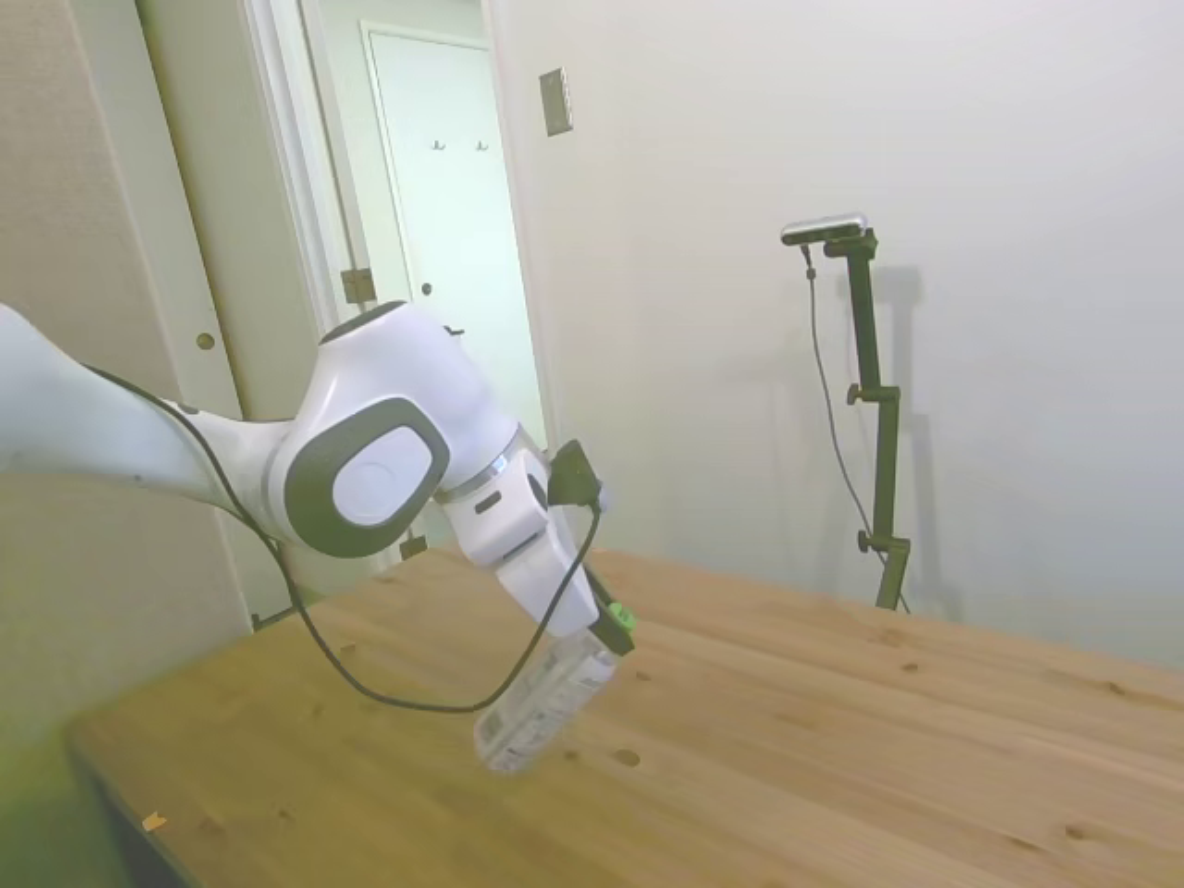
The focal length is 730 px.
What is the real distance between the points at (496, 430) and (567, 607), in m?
0.14
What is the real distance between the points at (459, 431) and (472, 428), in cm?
1.0
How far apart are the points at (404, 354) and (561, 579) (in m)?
0.18
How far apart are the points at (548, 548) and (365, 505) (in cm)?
12.4
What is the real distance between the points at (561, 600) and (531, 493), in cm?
7.7
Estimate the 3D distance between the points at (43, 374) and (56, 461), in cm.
7.2
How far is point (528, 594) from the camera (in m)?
0.50
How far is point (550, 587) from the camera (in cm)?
50.0
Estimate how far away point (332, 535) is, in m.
0.45
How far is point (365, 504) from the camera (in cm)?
45.2
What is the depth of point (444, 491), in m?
0.53
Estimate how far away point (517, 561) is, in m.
0.50
